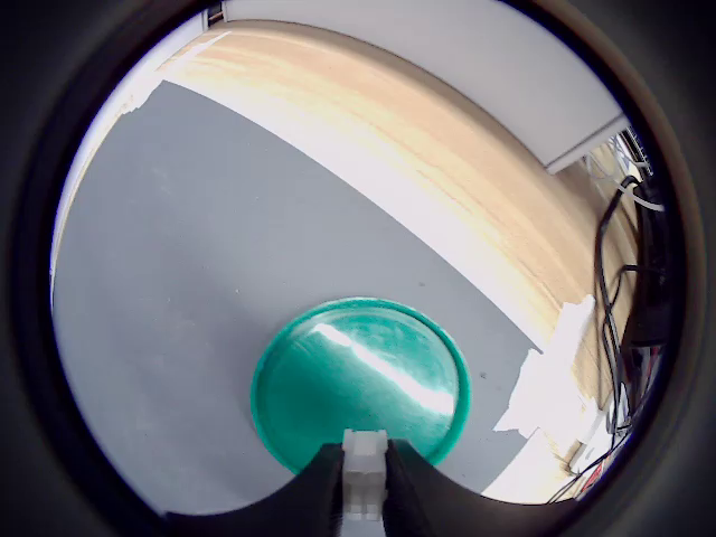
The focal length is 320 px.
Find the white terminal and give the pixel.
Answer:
(365, 474)

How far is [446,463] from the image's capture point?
0.372 ft

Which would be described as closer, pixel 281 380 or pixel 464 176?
pixel 281 380

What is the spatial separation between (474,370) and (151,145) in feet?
0.686

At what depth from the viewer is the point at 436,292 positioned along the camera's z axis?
4.87 inches

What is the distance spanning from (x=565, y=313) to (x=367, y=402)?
0.111 metres

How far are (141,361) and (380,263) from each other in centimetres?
12.5

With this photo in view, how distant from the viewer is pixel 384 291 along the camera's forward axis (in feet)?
0.398

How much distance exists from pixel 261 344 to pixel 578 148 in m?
0.179

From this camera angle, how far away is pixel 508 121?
134 millimetres

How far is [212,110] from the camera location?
0.413 feet

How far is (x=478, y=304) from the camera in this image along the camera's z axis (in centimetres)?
12.5

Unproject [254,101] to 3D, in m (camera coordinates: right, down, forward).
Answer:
(-0.056, -0.093, 0.129)

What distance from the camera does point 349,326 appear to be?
0.377 feet

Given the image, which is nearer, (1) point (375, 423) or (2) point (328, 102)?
(1) point (375, 423)

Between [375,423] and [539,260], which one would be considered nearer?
[375,423]

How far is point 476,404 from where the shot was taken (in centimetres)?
11.9

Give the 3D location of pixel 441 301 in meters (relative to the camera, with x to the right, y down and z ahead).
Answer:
(0.032, 0.010, 0.123)
